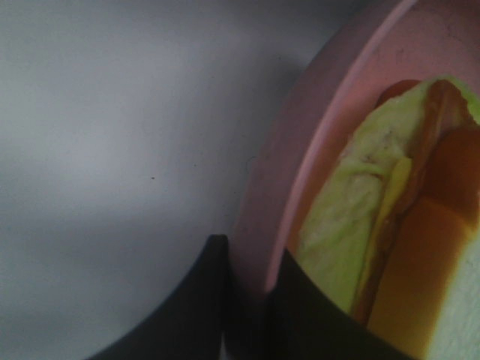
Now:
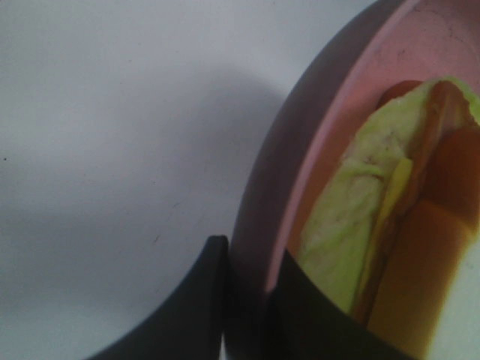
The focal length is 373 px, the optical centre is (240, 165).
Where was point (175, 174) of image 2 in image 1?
out of view
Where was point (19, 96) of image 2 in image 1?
out of view
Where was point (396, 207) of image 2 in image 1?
moved
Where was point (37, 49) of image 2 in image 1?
out of view
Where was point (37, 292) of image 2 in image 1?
out of view
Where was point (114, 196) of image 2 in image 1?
out of view
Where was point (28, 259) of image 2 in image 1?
out of view
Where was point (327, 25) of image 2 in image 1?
[58, 158]
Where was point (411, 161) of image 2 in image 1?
moved
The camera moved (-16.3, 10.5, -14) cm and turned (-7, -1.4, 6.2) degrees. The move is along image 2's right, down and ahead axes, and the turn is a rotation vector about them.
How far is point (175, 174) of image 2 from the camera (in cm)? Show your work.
In image 1: out of view, so can't triangulate
Estimated depth ≈ 28.0 cm
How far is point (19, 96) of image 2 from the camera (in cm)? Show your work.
In image 1: out of view, so can't triangulate
Estimated depth ≈ 20.9 cm
